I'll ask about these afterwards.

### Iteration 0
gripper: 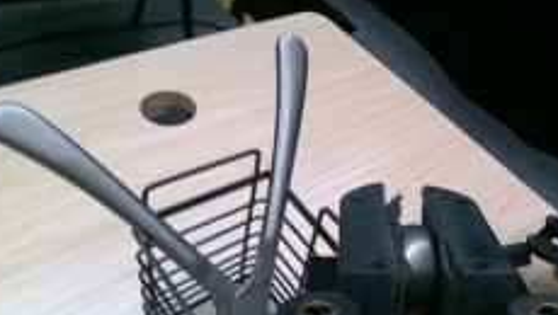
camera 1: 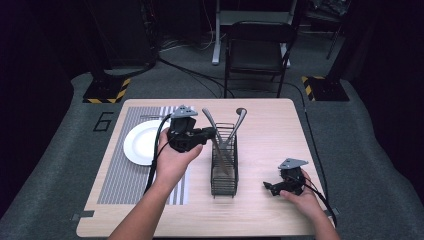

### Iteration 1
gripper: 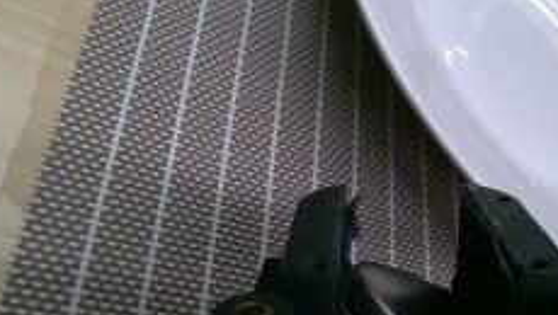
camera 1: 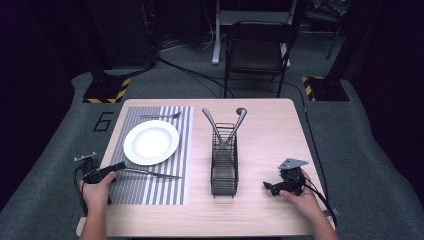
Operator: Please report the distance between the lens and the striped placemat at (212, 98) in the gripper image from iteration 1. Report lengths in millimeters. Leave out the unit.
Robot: 144
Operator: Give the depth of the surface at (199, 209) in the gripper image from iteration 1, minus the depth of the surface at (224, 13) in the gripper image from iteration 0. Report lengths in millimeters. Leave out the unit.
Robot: -1638
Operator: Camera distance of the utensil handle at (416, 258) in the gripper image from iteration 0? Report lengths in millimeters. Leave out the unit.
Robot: 90
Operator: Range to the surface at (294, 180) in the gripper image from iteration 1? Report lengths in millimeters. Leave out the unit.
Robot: 143
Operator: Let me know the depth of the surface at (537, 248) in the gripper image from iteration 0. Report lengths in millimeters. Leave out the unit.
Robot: 373
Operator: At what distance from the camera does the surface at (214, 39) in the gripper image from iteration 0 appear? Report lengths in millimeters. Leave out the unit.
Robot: 591
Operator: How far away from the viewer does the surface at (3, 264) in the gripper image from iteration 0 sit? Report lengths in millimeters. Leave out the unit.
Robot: 378
